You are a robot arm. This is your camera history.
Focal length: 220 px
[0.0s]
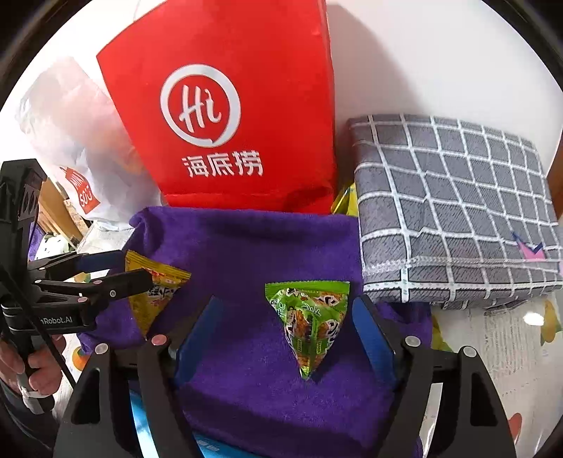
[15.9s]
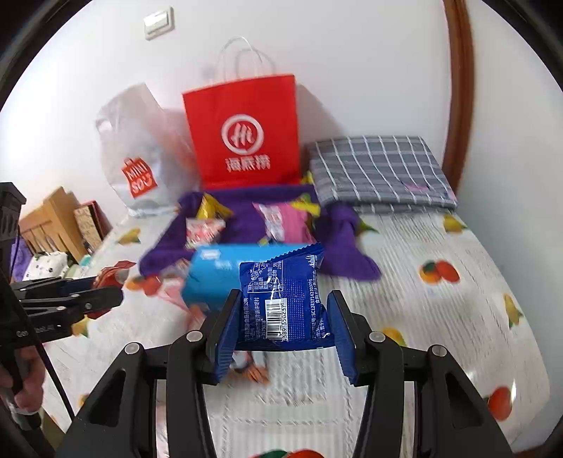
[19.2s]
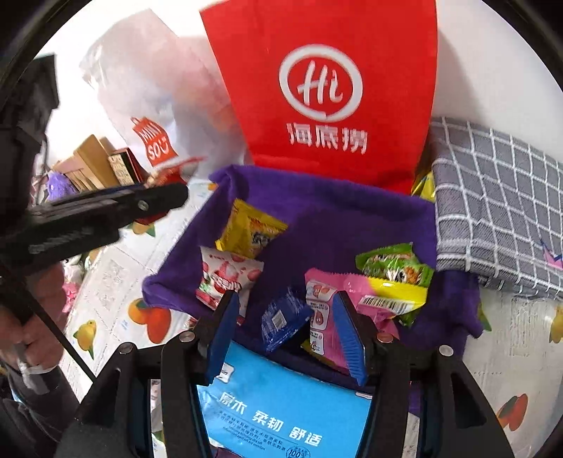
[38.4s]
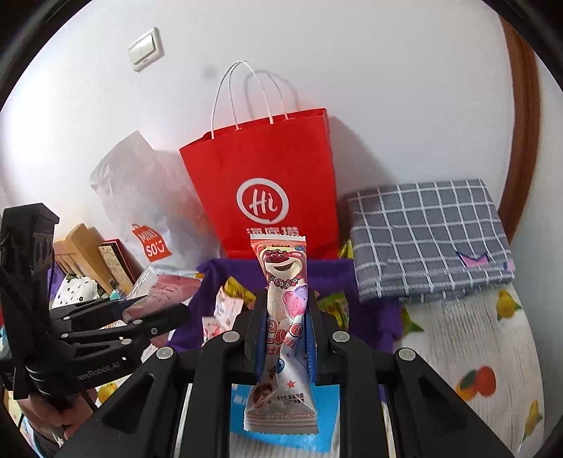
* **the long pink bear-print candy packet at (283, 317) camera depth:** 99 millimetres.
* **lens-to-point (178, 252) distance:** 409 millimetres.
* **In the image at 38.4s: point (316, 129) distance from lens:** 256 millimetres.
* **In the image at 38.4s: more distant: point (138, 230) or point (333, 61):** Point (138, 230).
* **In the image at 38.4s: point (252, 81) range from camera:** 311 millimetres.
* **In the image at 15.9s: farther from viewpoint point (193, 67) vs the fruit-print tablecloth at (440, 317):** Point (193, 67).
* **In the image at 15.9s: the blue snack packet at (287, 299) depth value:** 111 millimetres.
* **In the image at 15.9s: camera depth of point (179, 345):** 68 millimetres.
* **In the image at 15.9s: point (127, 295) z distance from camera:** 292 millimetres.
